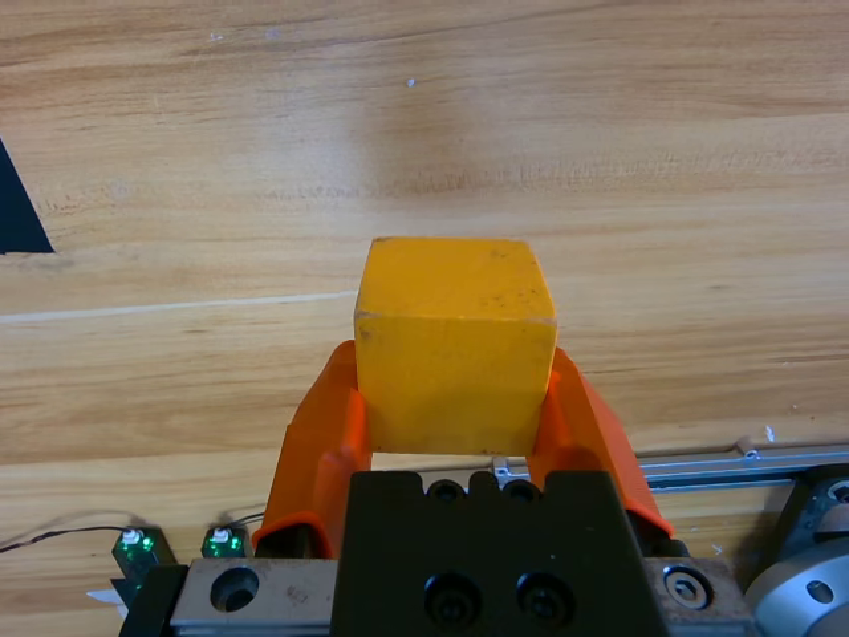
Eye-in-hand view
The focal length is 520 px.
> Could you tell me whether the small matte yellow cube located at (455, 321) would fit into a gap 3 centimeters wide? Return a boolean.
false
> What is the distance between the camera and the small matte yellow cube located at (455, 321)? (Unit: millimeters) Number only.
108
